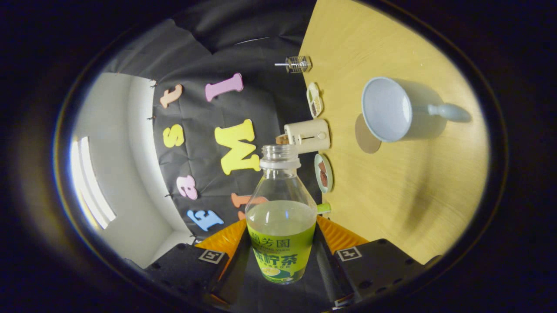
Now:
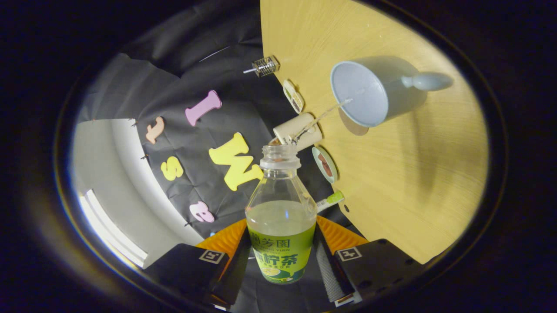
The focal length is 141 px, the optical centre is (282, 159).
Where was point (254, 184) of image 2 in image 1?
[248, 173]
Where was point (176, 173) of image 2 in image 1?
[176, 142]
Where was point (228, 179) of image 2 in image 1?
[224, 162]
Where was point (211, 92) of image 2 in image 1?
[237, 75]
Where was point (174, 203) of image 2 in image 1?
[163, 170]
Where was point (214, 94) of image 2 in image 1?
[239, 77]
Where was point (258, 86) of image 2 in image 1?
[283, 81]
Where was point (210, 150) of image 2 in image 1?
[217, 129]
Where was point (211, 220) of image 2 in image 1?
[194, 197]
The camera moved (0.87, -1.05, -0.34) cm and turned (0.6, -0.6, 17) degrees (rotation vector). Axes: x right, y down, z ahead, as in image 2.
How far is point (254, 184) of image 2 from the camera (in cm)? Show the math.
Match in image 1: (248, 173)
Lens distortion: small
With the camera's turn undone = (248, 173) rotated by (-0.6, 0.6, -17) degrees = (255, 184)
Shift in x = 255 - 254 = 1 px, too small to triangulate
Estimated depth ≈ 90.6 cm
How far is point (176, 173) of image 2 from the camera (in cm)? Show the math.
Match in image 1: (176, 142)
Lens distortion: too large to triangulate
Estimated depth ≈ 91.4 cm
